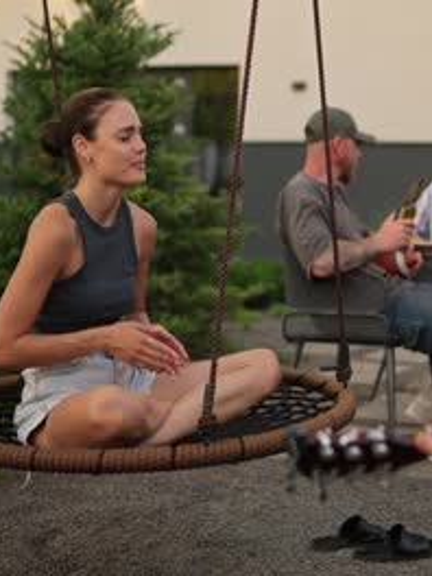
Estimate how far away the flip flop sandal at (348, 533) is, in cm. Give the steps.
Endpoints: (312, 540), (387, 532)
True span ≈ 23.7 cm
Apparent span = √((387 - 312)² + (540 - 532)²) = 75 px
Focal length ≈ 1180 px
Distance = focal length · true span / apparent span = 1180 · 23.7 / 75 = 372.9 cm
